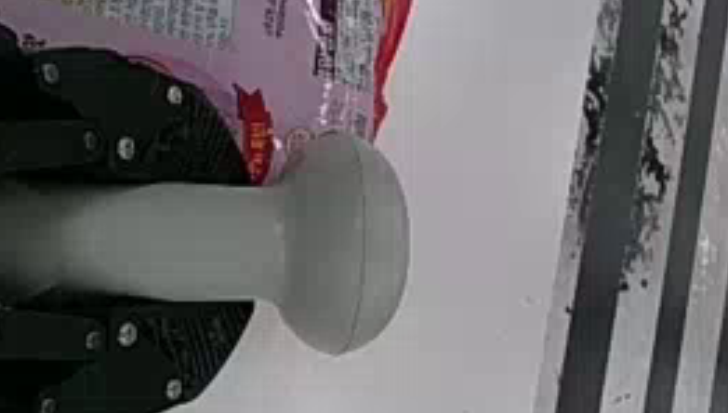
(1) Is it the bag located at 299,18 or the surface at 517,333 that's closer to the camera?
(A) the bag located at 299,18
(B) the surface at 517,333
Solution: (A) the bag located at 299,18
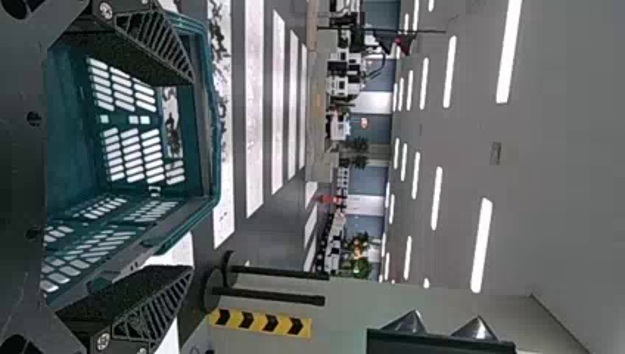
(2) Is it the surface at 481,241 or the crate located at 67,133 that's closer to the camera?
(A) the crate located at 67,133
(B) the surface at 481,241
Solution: (A) the crate located at 67,133
